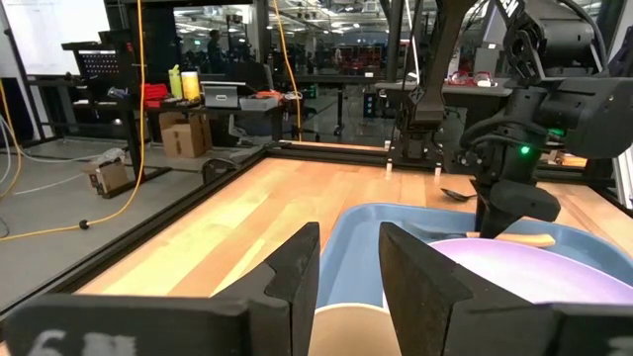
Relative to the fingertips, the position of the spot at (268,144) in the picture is higher.
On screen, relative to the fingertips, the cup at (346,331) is lower.
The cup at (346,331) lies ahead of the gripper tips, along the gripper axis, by 5.4 cm.
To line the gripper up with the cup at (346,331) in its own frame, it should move 0.6 cm right and 9.6 cm down.
